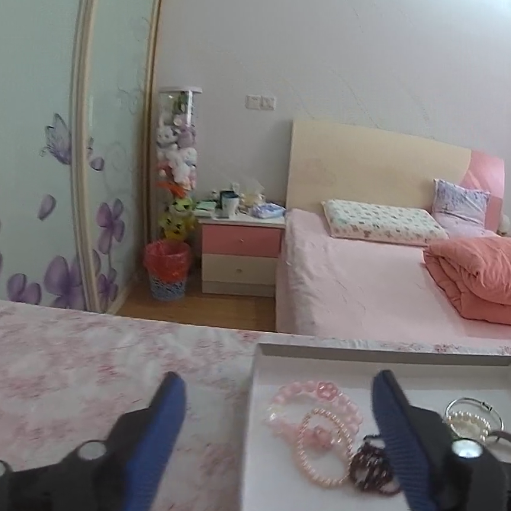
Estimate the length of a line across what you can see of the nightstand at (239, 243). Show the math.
Physical size ≈ 45.4 cm
Opposite edges: (238, 294), (241, 214)
Size in the image = √((241 − 238)² + (294 − 214)²) = 80 px
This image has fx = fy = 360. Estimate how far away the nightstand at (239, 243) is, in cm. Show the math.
Depth = focal length × physical size ÷ size in the image = 360 × 45.4 ÷ 80 = 204.3 cm
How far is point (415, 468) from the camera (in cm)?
7.5
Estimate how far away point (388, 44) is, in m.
1.785
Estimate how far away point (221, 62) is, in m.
1.830
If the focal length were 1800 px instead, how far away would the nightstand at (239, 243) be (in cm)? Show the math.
Depth = focal length × physical size ÷ size in the image = 1800 × 45.4 ÷ 80 = 1021.5 cm
